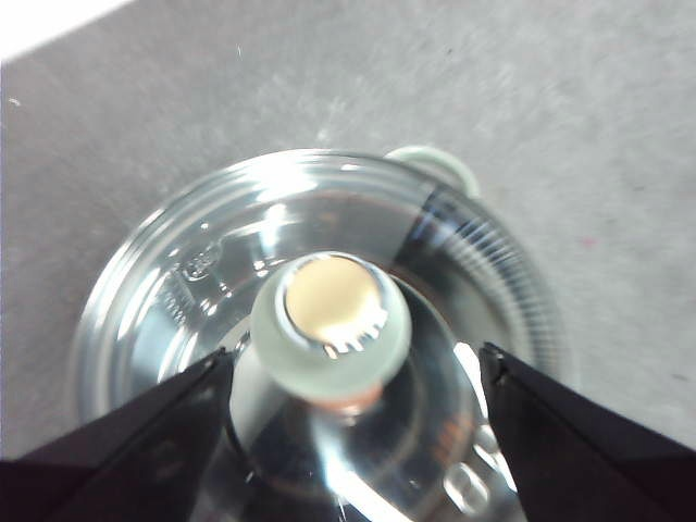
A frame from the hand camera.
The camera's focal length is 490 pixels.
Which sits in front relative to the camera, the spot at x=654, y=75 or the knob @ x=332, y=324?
knob @ x=332, y=324
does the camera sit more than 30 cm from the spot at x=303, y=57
yep
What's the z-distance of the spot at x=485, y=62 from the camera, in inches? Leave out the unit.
21.4
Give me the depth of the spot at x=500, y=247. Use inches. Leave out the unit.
11.5
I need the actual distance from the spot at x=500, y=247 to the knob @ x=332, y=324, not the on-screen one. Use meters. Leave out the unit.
0.138
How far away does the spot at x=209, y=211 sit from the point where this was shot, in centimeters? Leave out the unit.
28.6
